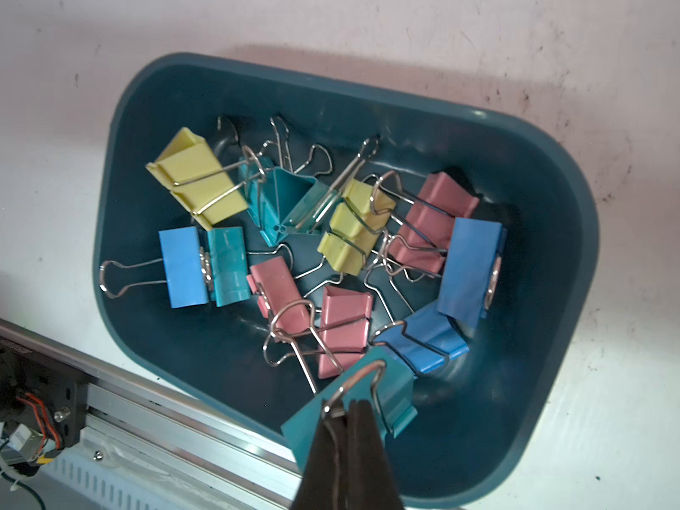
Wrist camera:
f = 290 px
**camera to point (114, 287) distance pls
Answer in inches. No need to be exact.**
Roughly 7 inches

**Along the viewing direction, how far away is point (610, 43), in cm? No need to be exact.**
Roughly 15 centimetres

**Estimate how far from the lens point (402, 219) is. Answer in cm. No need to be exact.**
Roughly 18 centimetres

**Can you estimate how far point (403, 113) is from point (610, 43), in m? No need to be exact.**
Roughly 0.13 metres

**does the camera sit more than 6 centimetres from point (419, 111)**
Yes

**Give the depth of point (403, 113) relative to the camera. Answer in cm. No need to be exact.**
Roughly 12 centimetres

